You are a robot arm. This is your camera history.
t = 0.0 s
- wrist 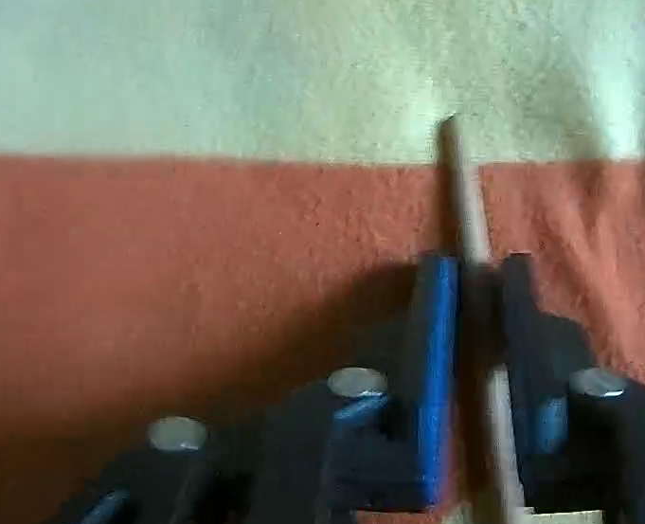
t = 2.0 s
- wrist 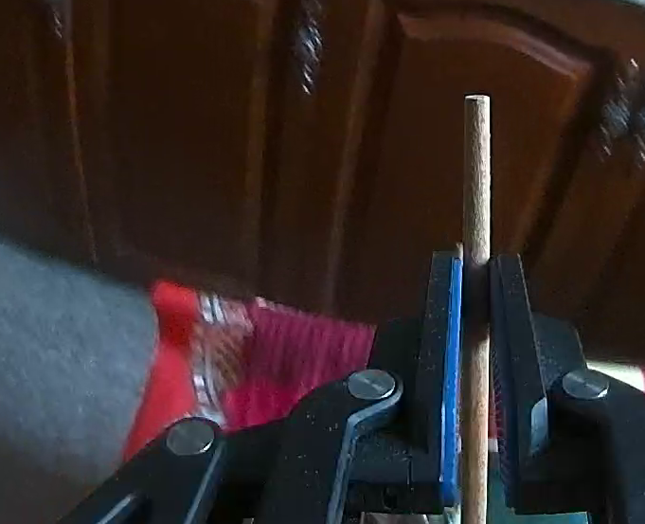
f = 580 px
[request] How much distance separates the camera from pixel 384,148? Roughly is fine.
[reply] Around 76 cm.
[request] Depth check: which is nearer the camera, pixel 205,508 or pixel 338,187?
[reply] Pixel 205,508.
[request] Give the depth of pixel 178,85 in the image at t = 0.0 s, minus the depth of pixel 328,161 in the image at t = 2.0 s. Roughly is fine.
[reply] -66 cm.
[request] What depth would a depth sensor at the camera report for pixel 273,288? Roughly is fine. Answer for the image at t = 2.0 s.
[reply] Around 100 cm.
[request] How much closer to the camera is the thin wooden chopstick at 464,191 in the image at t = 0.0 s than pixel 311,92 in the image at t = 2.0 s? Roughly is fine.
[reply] 60 cm.
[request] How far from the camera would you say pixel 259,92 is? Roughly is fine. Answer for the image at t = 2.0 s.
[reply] Around 75 cm.
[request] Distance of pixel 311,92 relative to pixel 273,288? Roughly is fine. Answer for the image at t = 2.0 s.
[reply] Around 38 cm.
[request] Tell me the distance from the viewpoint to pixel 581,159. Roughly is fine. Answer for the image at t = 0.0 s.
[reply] Around 13 cm.
